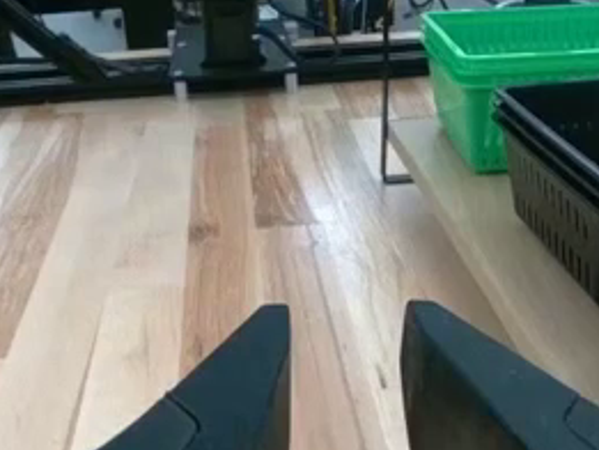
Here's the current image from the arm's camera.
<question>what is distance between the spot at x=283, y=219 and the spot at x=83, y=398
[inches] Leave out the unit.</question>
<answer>7.2</answer>
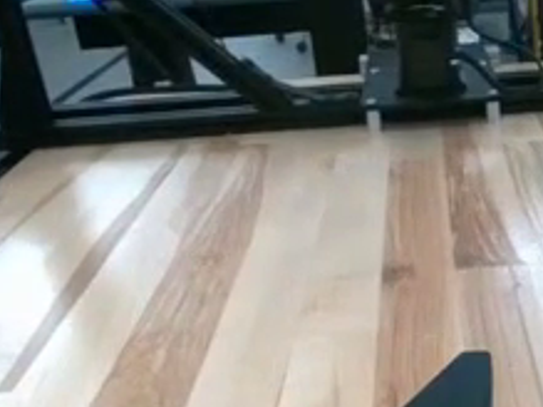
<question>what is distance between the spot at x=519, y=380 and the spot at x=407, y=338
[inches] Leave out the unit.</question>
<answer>2.7</answer>
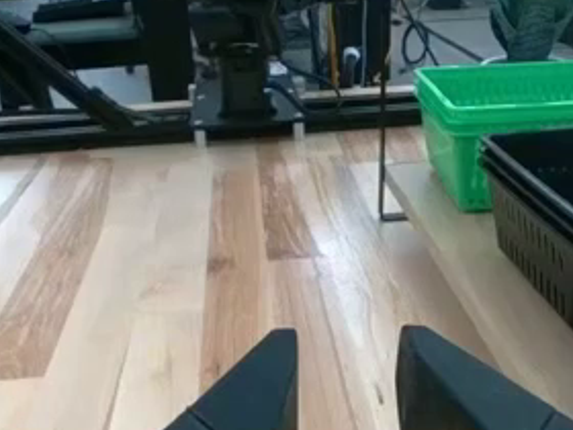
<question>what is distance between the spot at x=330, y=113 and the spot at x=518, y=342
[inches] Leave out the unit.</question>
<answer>18.6</answer>
